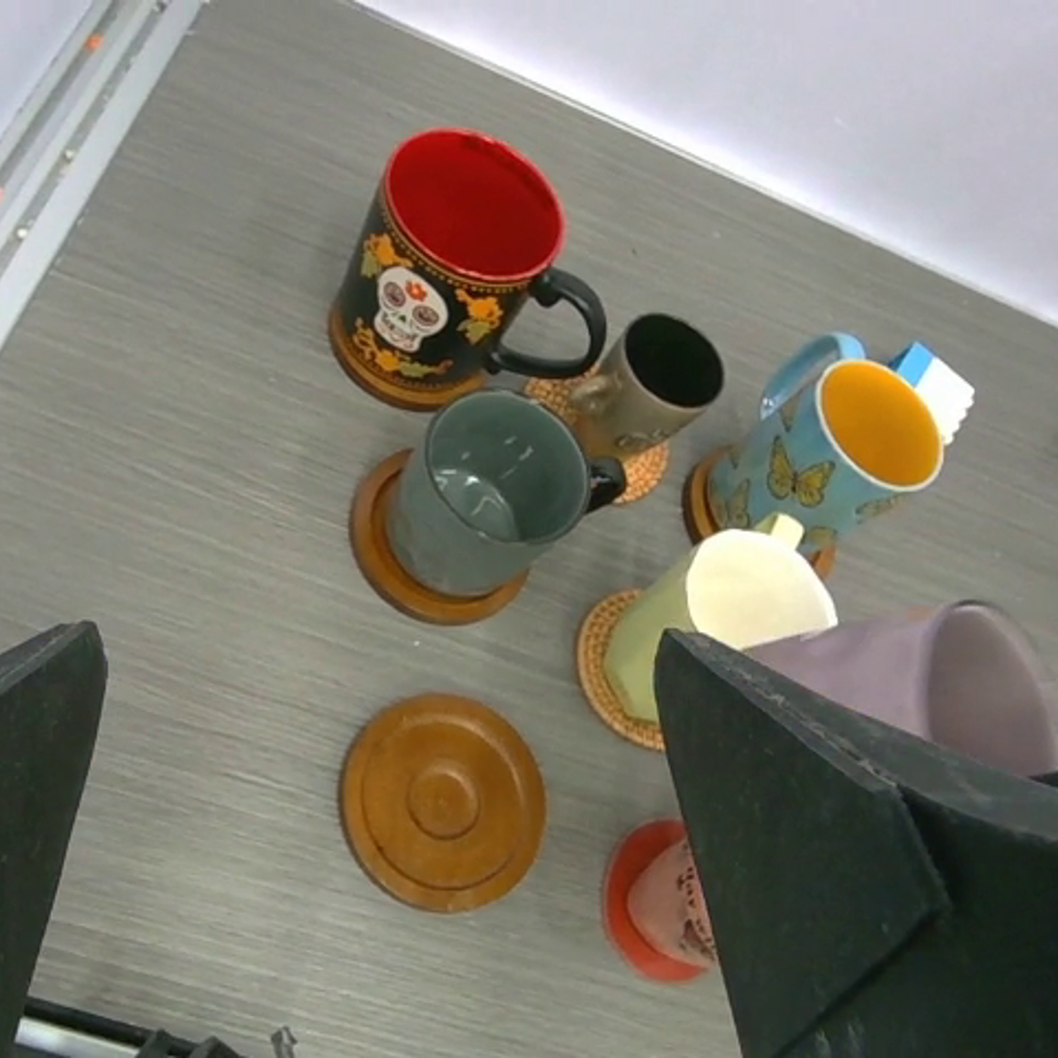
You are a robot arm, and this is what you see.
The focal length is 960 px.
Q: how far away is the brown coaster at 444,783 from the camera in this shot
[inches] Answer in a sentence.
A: The depth at the brown coaster at 444,783 is 19.3 inches.
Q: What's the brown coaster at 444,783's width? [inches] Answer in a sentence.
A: A grasp on the brown coaster at 444,783 requires a jaw opening of about 4.3 inches.
